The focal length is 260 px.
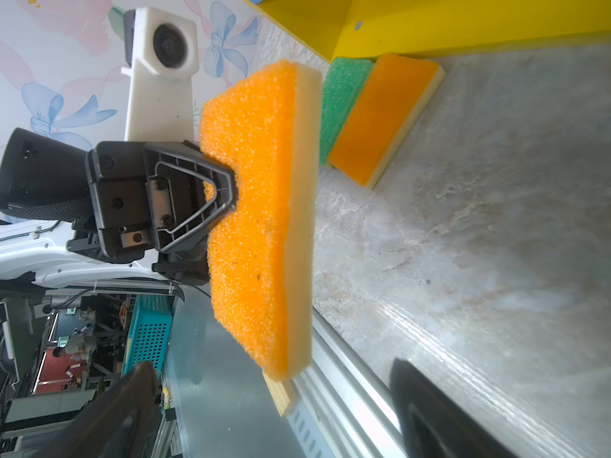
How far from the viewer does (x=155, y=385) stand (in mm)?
84

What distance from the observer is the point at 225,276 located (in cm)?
13.2

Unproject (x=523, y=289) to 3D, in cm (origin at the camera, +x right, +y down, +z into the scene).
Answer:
(14.2, 3.7, 19.0)

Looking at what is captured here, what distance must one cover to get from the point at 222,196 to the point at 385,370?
0.716 ft

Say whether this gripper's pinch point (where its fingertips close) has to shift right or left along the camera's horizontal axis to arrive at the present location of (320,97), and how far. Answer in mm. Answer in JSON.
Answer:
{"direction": "right", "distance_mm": 18}

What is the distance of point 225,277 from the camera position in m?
0.133

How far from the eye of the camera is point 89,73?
46.4 centimetres

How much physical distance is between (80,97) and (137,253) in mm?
535

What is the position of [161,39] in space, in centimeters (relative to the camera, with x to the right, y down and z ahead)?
(-8.9, -11.0, 14.8)

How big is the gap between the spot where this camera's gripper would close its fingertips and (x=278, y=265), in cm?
3.8

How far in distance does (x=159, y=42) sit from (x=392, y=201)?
22.7cm

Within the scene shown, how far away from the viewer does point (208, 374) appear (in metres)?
0.519

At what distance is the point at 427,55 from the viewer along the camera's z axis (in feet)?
0.848

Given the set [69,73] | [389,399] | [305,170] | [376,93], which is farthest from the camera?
[69,73]

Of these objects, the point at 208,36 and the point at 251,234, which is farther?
the point at 208,36

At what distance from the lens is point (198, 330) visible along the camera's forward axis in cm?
59.6

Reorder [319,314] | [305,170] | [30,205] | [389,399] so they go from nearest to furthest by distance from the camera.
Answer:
[305,170], [30,205], [389,399], [319,314]

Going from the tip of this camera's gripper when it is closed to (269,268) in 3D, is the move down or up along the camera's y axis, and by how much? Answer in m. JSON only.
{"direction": "up", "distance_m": 0.035}

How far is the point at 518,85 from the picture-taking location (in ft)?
0.686

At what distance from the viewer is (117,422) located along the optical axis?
0.061m

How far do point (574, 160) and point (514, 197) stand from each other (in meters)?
0.033

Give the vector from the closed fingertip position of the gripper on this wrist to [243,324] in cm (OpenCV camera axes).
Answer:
(-1.7, -0.7, 3.0)

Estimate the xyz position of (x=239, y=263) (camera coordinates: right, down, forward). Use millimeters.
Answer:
(-33, 16, 121)

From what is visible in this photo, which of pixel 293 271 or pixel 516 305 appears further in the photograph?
pixel 516 305

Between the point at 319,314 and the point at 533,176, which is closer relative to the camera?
the point at 533,176

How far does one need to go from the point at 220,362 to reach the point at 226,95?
0.498 meters

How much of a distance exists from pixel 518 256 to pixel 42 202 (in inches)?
13.51
